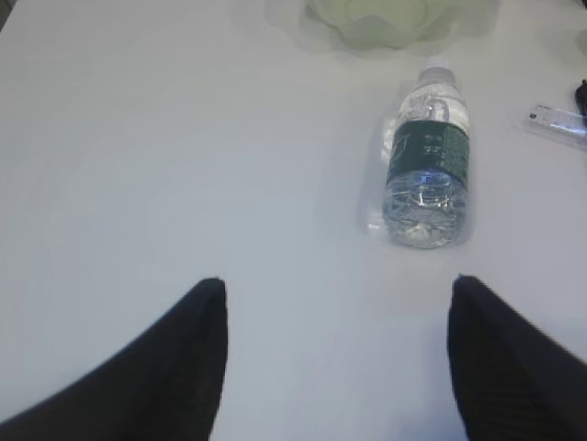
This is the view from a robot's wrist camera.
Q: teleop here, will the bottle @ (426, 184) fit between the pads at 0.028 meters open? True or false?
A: false
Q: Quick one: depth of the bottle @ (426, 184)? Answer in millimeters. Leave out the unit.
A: 355
